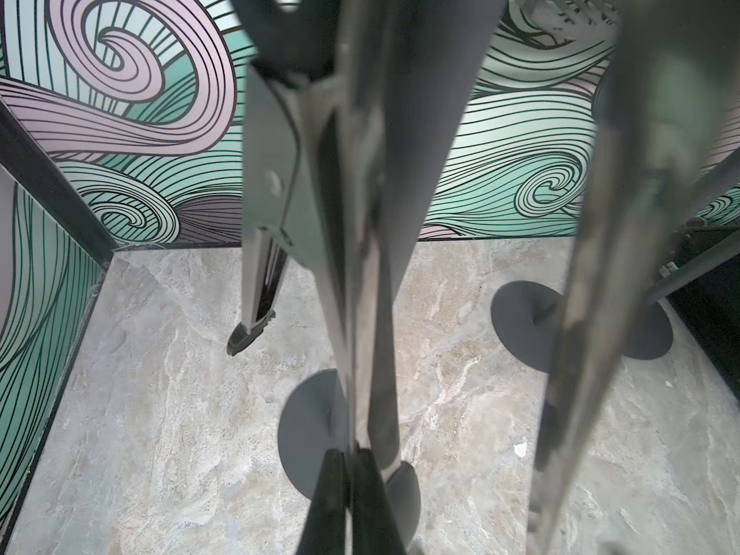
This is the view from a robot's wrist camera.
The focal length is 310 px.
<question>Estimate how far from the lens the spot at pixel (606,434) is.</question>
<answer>Somewhere near 0.416 m.</answer>
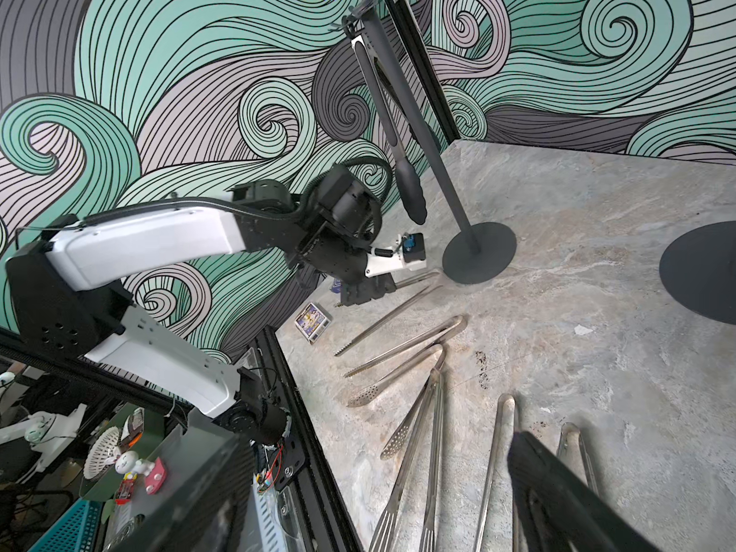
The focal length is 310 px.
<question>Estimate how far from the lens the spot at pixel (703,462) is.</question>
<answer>Somewhere near 0.291 m.</answer>
